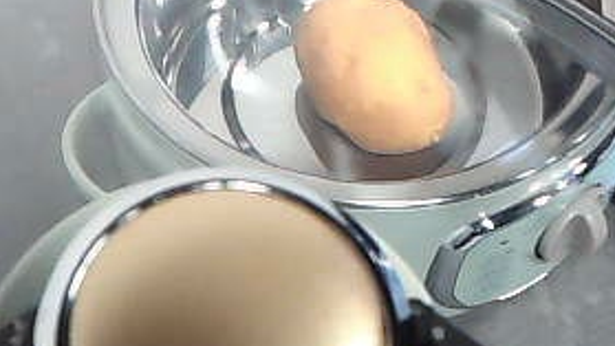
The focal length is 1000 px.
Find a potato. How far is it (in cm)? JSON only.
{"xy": [364, 49], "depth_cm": 45.2}
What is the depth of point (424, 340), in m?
0.116
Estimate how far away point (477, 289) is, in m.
0.417
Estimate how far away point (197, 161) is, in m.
0.384
